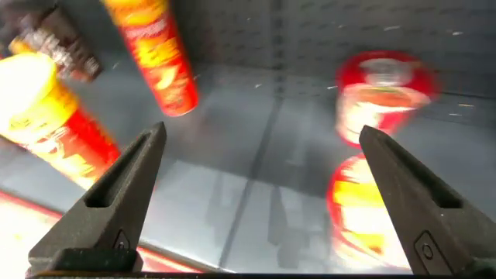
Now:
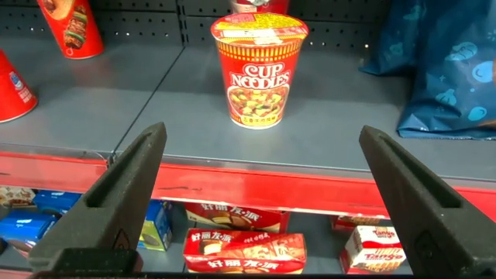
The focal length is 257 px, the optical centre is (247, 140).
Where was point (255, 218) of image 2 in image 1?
hidden
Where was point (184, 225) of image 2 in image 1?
hidden
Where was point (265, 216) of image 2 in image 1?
hidden
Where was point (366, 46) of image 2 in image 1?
out of view
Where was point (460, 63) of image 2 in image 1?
out of view
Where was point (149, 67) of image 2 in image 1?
[242, 134]
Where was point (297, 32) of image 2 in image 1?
hidden
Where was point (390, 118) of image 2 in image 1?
out of view
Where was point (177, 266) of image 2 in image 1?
out of view
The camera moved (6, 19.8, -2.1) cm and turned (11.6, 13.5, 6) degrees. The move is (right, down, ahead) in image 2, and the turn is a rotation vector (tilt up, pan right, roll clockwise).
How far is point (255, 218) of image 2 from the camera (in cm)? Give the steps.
Same point in image 1: hidden, so can't triangulate
Depth by eye: about 58.5 cm
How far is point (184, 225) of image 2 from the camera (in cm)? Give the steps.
Same point in image 1: hidden, so can't triangulate
Depth by eye: about 63.9 cm
